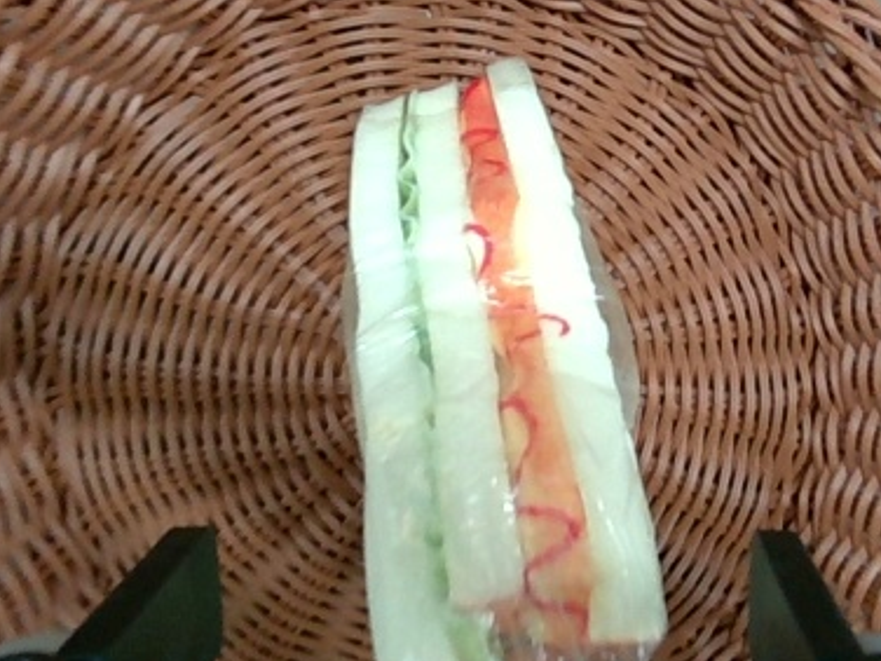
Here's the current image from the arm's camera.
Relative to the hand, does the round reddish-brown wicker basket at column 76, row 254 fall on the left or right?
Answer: Left
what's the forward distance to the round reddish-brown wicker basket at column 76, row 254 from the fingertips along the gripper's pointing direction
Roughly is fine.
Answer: 4 in
